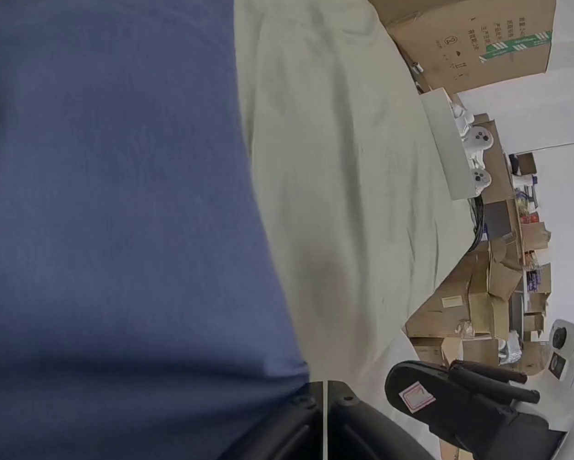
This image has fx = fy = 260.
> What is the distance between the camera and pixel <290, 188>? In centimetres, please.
Roughly 15.7 cm
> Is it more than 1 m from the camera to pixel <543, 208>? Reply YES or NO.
YES
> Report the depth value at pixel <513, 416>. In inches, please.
Roughly 3.0 in
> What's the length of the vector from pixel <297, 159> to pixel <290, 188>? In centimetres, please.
Roughly 2.3 cm
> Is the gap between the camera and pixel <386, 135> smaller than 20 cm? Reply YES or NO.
NO
